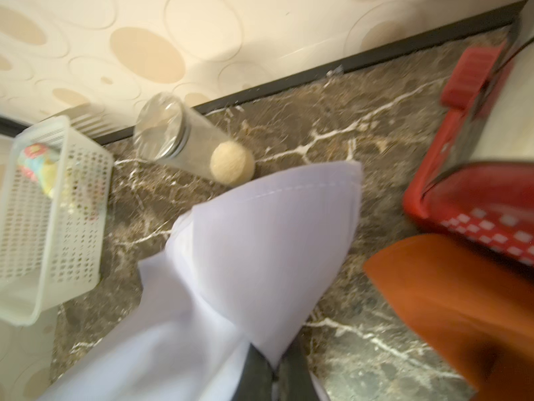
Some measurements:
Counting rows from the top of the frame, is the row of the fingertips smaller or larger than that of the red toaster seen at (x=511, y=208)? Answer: Larger
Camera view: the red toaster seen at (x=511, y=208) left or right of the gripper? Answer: right
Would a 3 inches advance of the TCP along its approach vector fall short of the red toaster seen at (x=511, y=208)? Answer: No
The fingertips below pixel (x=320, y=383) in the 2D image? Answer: No
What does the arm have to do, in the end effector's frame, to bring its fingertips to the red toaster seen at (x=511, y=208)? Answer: Right: 4.5 inches; up: 1.4 inches; forward: 1.3 inches
